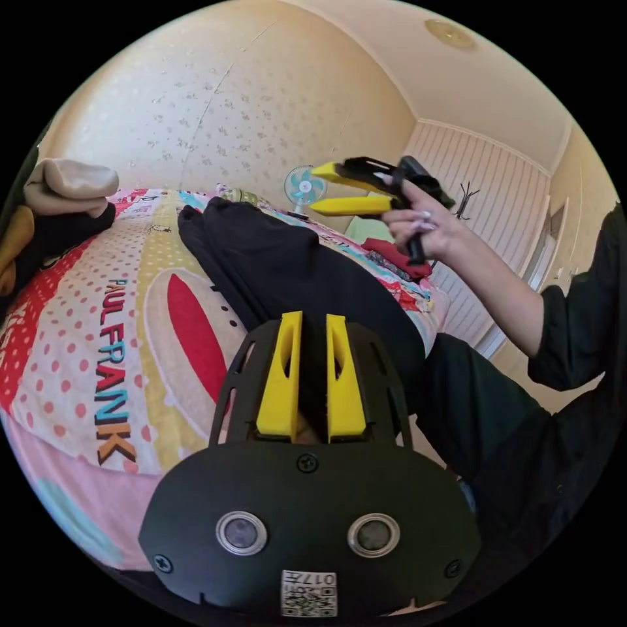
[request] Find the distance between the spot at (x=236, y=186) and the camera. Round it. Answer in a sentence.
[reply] From where the picture was taken, the spot at (x=236, y=186) is about 48 inches away.
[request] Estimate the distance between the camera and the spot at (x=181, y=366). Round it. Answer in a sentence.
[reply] The depth of the spot at (x=181, y=366) is 4 inches.
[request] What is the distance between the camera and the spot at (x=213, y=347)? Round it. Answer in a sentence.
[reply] In camera coordinates, the spot at (x=213, y=347) has a depth of 5 inches.
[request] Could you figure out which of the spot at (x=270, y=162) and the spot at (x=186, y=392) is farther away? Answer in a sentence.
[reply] From the camera's viewpoint, the farther of the spot at (x=270, y=162) and the spot at (x=186, y=392) is the spot at (x=270, y=162).
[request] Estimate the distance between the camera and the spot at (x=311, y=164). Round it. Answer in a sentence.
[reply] Seen from the camera, the spot at (x=311, y=164) lies at a depth of 58 inches.
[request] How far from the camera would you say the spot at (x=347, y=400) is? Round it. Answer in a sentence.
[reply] The estimated depth of the spot at (x=347, y=400) from the camera is 3 inches.
